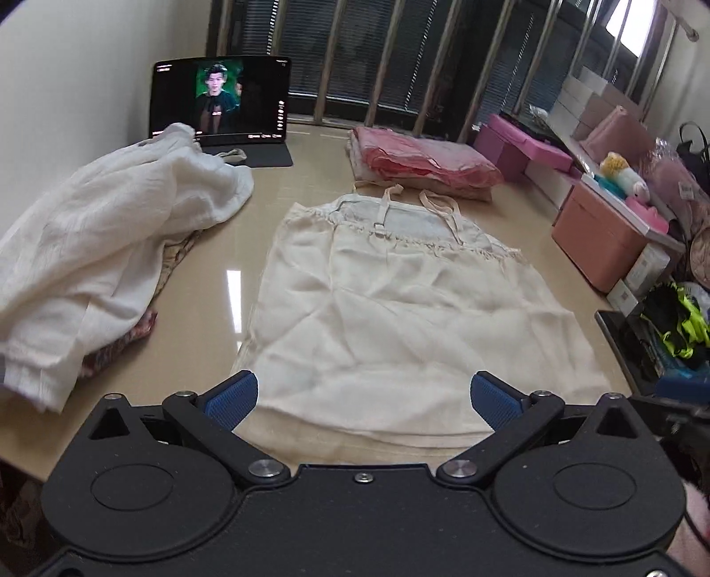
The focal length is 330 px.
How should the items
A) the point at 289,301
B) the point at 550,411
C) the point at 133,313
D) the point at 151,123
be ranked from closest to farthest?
the point at 550,411 → the point at 133,313 → the point at 289,301 → the point at 151,123

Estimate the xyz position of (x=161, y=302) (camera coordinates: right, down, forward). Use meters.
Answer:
(-0.199, 0.012, 0.283)

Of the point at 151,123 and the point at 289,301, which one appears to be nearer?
the point at 289,301

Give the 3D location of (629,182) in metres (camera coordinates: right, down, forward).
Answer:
(0.495, -0.201, 0.436)

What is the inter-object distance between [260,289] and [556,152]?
67.3cm

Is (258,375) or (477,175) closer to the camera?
(258,375)

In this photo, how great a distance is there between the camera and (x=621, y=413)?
0.224 ft

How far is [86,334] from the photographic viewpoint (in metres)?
0.19

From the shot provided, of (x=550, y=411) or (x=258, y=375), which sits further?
(x=258, y=375)

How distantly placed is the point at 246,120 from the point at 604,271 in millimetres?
716

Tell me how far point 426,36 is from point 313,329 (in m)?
0.83

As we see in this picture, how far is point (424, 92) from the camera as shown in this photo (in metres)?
0.72

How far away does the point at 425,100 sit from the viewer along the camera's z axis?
28.71 inches

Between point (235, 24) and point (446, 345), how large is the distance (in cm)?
88.1

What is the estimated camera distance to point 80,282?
200 mm

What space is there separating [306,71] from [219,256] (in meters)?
0.63

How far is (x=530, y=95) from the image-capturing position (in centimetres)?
72.6

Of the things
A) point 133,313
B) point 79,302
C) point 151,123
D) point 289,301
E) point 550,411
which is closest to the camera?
point 550,411

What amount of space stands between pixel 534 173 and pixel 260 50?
74.0 cm

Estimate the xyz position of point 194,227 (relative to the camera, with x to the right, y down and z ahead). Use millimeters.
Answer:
(-196, -75, 345)

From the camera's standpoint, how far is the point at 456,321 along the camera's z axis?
34.8 centimetres

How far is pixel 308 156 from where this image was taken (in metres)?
0.59

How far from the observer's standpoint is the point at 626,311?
41.6cm
